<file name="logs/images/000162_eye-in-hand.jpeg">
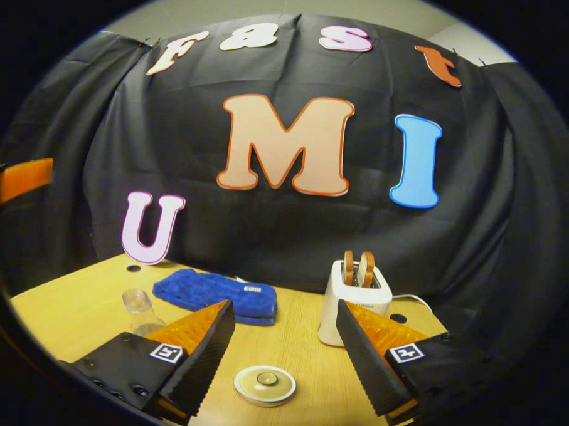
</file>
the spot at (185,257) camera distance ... 685 mm
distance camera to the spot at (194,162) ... 592 mm
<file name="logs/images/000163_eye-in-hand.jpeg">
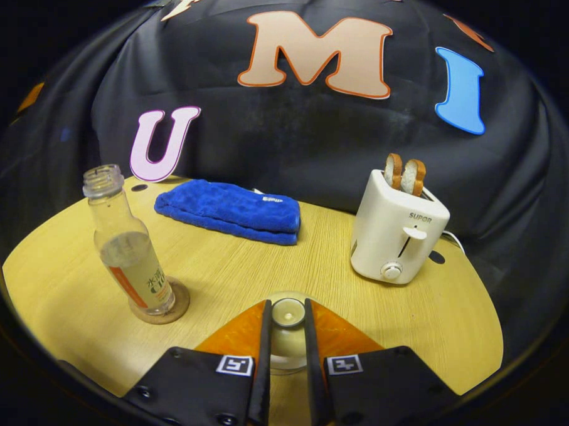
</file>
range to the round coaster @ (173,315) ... 194 mm
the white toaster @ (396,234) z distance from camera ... 252 mm
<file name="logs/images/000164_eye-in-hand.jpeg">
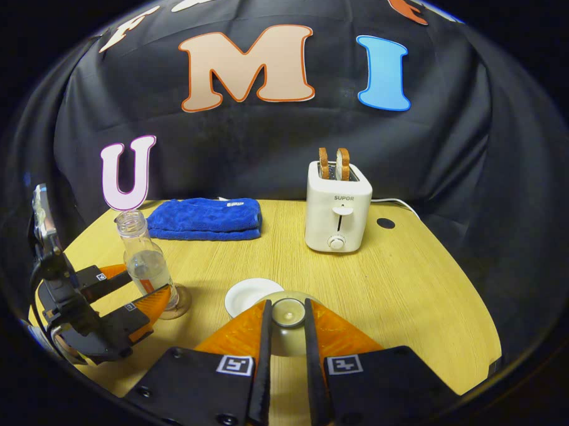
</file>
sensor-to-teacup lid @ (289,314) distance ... 124 mm
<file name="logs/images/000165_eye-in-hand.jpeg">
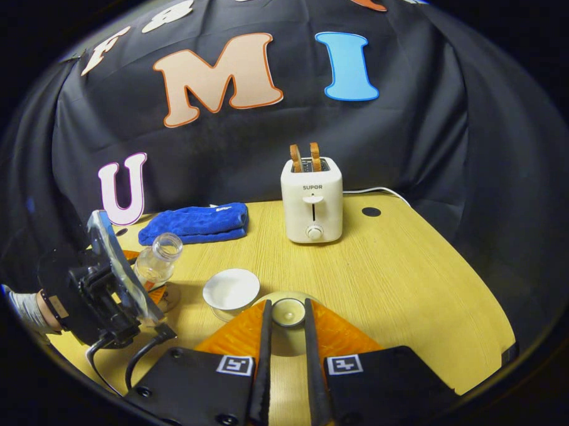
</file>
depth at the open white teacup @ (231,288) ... 269 mm
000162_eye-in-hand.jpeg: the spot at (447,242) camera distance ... 450 mm
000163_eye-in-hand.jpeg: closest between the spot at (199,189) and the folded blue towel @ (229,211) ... the folded blue towel @ (229,211)
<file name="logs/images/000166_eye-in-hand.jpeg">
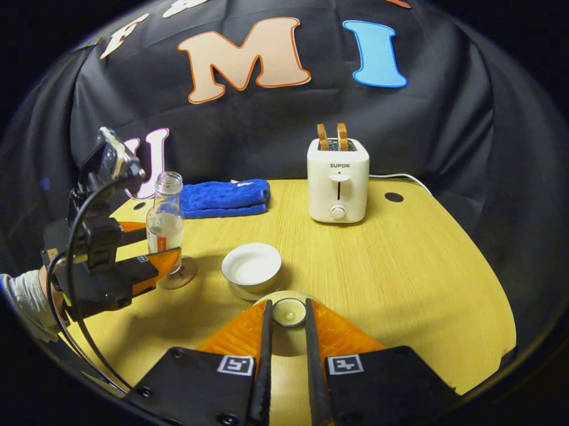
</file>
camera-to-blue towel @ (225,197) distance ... 553 mm
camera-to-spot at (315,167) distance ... 367 mm
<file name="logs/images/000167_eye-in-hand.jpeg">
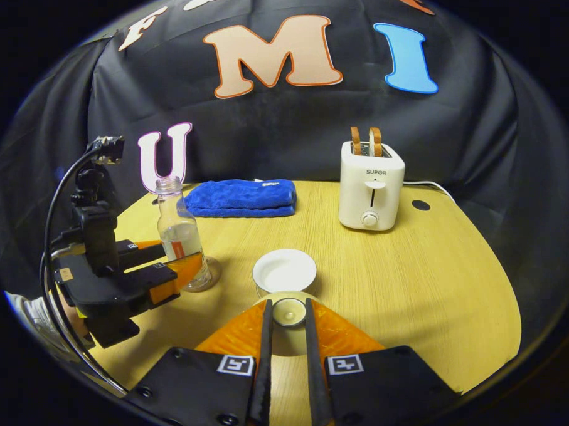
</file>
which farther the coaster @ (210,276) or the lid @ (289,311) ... the coaster
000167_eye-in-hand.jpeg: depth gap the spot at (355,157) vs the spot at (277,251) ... 56 mm
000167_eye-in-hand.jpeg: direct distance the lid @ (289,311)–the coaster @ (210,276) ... 242 mm
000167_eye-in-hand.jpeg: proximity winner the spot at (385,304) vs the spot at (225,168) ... the spot at (385,304)
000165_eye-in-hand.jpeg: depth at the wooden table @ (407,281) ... 279 mm
